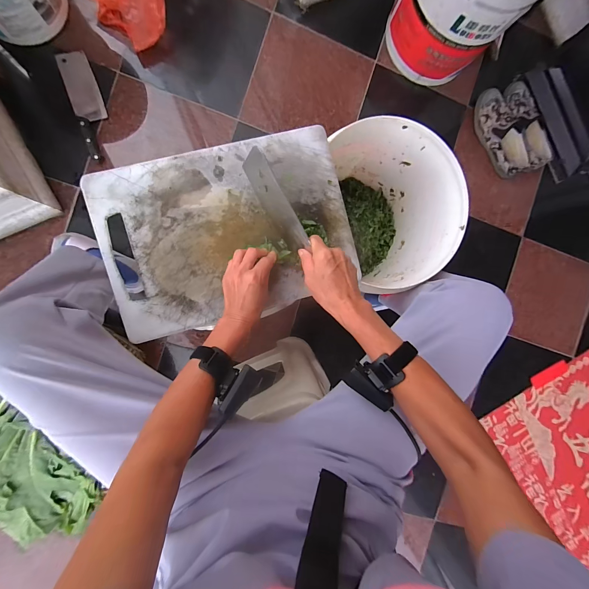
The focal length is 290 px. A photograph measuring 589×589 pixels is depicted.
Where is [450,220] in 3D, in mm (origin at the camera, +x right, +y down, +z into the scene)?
(312, -147, 588)

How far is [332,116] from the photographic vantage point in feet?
2.710

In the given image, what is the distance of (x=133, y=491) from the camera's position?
10.62 inches

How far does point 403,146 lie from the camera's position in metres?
0.603

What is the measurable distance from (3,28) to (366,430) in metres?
1.167

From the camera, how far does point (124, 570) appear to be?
22.9 centimetres

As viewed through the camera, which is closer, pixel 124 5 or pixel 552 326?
pixel 124 5

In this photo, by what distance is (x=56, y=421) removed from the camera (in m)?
0.360

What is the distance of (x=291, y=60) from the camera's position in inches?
31.97

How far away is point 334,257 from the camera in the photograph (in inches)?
15.17

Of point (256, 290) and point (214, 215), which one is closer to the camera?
point (256, 290)

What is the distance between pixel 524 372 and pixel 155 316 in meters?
1.093

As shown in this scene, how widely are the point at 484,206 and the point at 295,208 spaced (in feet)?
2.380

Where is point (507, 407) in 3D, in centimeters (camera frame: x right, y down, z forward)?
(68.1, 36.2, 94.0)

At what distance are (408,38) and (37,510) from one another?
1.436 metres

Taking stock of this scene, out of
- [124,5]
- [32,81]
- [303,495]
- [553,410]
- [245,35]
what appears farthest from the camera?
[245,35]

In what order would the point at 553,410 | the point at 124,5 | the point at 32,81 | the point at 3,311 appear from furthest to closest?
the point at 553,410
the point at 32,81
the point at 124,5
the point at 3,311

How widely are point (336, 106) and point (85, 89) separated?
0.650m

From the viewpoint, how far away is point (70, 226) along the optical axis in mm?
758

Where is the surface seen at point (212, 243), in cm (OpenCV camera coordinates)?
(-13.5, -8.5, 48.6)

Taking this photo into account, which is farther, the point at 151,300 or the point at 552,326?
the point at 552,326

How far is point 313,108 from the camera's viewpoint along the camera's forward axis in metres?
0.816

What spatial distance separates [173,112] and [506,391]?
4.175ft
